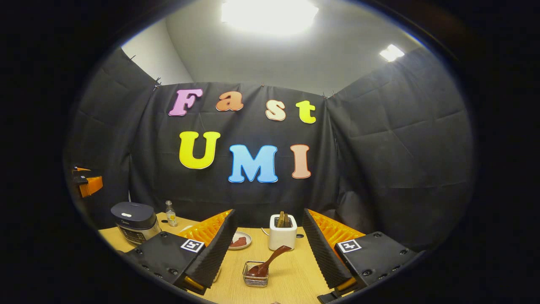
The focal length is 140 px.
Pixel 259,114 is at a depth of 1.107 m.
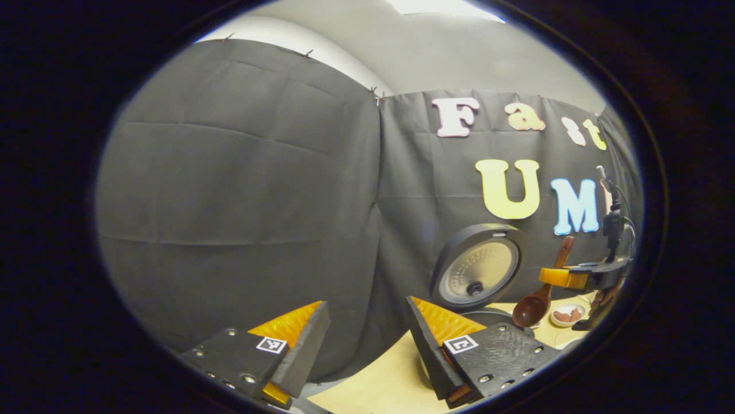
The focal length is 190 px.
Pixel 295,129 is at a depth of 0.643 m.
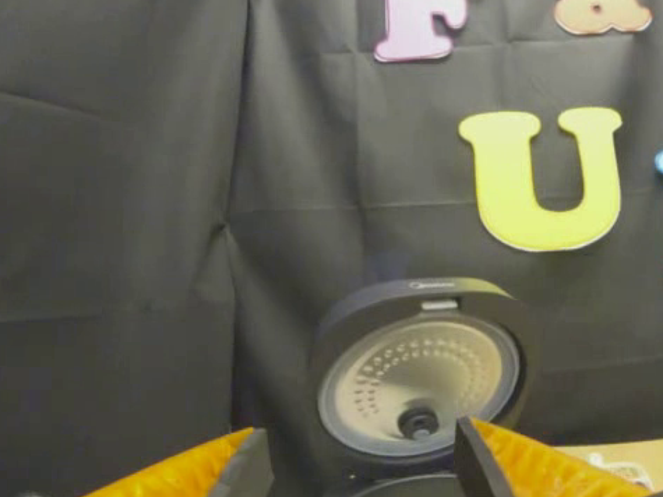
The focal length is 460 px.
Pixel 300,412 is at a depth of 0.981 m.
